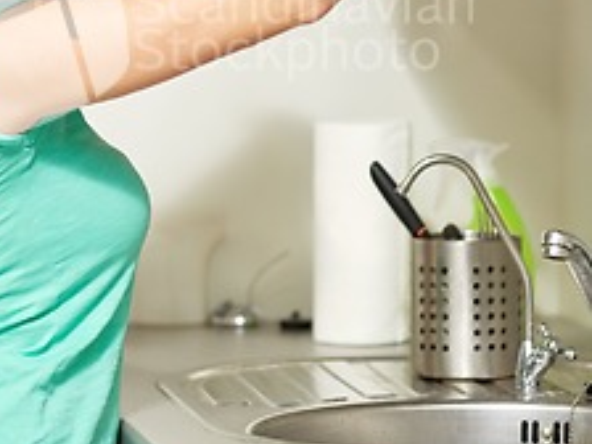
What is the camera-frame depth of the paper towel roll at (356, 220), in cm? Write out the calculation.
Edges: (362, 122), (362, 347)
Real span across the line of sight ~ 25.3 cm
Apparent span = 347 - 122 = 225 px
Focal length ~ 2240 px
Distance = focal length * real span / apparent span = 2240 * 25.3 / 225 = 251.9 cm
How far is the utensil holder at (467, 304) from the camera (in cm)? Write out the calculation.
Edges: (467, 230), (467, 382)
Real span across the line of sight ~ 15.3 cm
Apparent span = 382 - 230 = 152 px
Distance = focal length * real span / apparent span = 2240 * 15.3 / 152 = 225.5 cm
